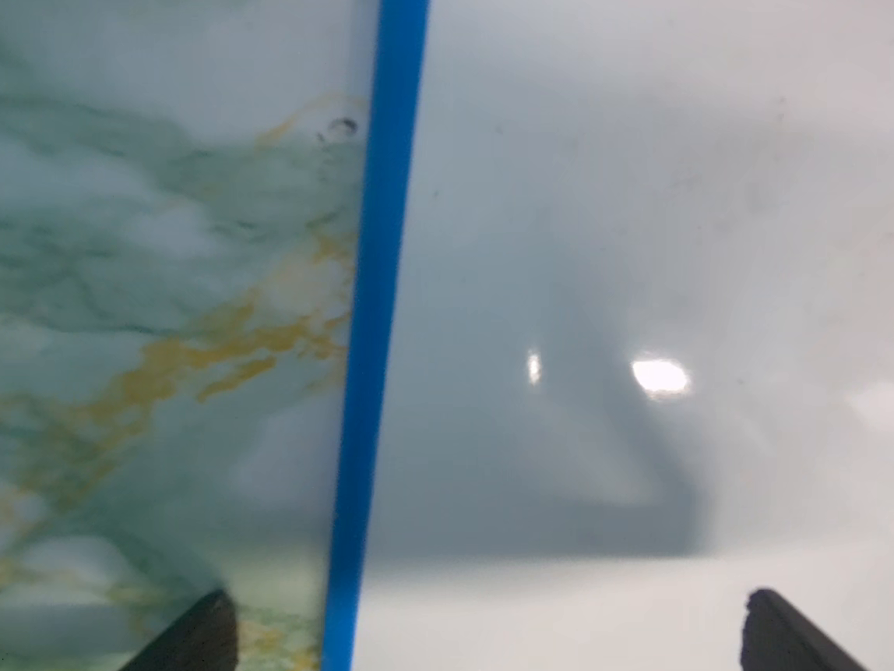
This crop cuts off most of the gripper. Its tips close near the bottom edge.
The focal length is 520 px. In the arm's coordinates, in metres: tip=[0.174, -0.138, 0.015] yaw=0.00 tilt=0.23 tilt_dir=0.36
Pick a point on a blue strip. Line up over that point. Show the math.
Blue strip: pixel (362, 375)
Where the gripper would land: (469, 580)
Gap right in the picture ~ -0.016 m
Gap up in the picture ~ 0.045 m
Picture right, in the arm's axes = (cos(yaw), sin(yaw)) = (cos(0.00), sin(0.00)) = (1.000, 0.000)
Picture up, in the arm's axes = (-sin(yaw), cos(yaw)) = (0.000, 1.000)
Move = gap right * picture right + gap up * picture up = -0.016 * (1.000, 0.000) + 0.045 * (0.000, 1.000) = (-0.016, 0.045) m
Target = tip + move = (0.174, -0.138) + (-0.016, 0.045) = (0.158, -0.093) m
Distance to move = sqrt((-0.016)**2 + 0.045**2) = 0.048 m
Lined up before the move (within 0.02 m)? 0.048 >= 0.02, so no
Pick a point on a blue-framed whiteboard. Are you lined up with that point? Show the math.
Blue-framed whiteboard: pixel (777, 300)
Where the gripper would land: (469, 580)
Gap right in the picture ~ 0.055 m
Gap up in the picture ~ 0.052 m
Picture right, in the arm's axes = (cos(yaw), sin(yaw)) = (cos(0.00), sin(0.00)) = (1.000, 0.000)
Picture up, in the arm's axes = (-sin(yaw), cos(yaw)) = (0.000, 1.000)
Move = gap right * picture right + gap up * picture up = 0.055 * (1.000, 0.000) + 0.052 * (0.000, 1.000) = (0.055, 0.052) m
Target = tip + move = (0.174, -0.138) + (0.055, 0.052) = (0.229, -0.086) m
Distance to move = sqrt(0.055**2 + 0.052**2) = 0.076 m
Lined up (within 0.02 m)? 0.076 >= 0.02, so no
